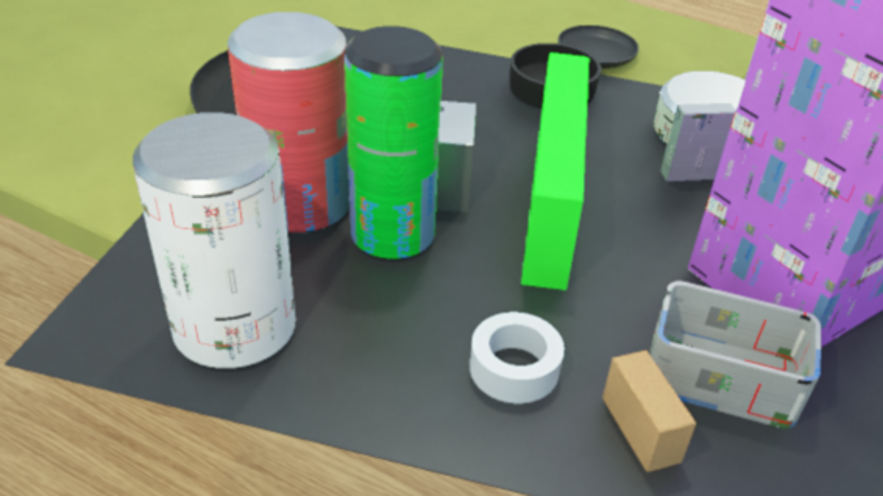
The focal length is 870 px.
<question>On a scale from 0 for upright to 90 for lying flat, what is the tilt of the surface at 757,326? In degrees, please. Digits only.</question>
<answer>0</answer>
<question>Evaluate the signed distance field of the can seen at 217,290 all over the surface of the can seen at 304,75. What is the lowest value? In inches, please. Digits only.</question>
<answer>2.1</answer>
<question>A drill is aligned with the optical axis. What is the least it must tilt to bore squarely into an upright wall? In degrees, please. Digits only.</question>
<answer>40</answer>
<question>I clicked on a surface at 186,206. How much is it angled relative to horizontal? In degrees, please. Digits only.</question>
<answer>90</answer>
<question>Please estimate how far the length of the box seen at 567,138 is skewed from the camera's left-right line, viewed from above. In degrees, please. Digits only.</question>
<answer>82</answer>
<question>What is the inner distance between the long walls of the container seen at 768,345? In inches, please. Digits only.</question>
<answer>1.9</answer>
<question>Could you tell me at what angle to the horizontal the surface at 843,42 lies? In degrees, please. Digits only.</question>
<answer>90</answer>
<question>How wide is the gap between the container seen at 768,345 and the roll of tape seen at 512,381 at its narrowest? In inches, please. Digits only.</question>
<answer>1.9</answer>
